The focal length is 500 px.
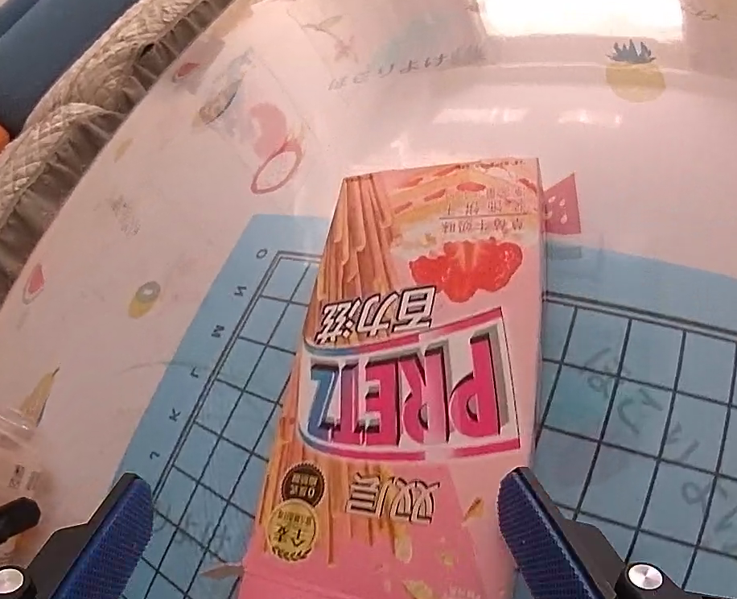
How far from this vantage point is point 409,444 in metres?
0.135

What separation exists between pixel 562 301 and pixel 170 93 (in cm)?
45.9

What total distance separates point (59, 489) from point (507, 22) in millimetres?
394

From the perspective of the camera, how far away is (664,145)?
18.2 cm

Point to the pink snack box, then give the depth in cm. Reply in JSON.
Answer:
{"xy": [400, 419], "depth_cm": 14.0}

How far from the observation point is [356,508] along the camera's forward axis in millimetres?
131

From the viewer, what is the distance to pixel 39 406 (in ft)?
0.890

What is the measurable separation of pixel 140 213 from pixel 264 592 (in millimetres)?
297

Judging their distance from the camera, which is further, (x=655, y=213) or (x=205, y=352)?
(x=205, y=352)

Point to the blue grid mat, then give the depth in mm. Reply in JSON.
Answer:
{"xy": [722, 435], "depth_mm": 118}

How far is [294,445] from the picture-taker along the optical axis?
150mm

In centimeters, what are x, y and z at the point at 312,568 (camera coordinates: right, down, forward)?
(-1.5, 7.6, 12.5)

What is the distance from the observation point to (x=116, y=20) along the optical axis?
55.71 inches

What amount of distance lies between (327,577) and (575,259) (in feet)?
0.452

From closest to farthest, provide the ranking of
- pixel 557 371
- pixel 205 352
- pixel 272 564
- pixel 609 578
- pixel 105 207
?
pixel 609 578
pixel 272 564
pixel 557 371
pixel 205 352
pixel 105 207

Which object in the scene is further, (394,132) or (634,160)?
(394,132)

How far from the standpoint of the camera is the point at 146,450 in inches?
8.27

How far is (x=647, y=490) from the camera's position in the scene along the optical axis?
121 mm

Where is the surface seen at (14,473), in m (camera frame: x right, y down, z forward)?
(-0.194, 0.092, 0.208)
